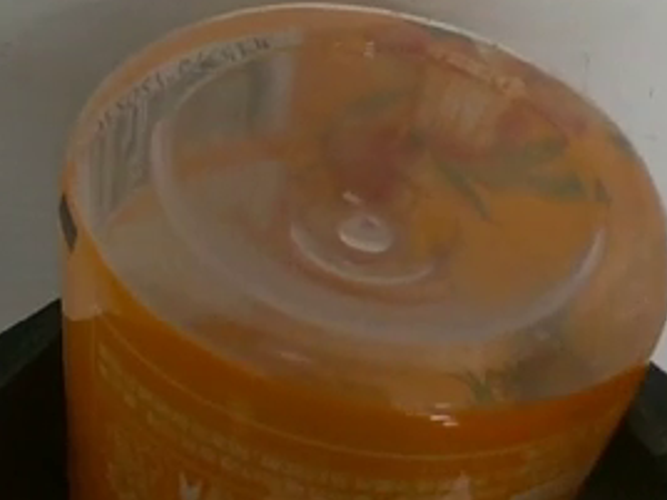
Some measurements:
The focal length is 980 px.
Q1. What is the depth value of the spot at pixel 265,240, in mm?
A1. roughly 100 mm

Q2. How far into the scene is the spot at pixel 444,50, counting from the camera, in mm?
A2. roughly 125 mm

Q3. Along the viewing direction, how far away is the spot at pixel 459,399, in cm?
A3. roughly 8.8 cm

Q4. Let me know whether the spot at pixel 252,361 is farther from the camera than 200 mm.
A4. no

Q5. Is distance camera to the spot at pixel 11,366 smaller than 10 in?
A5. yes

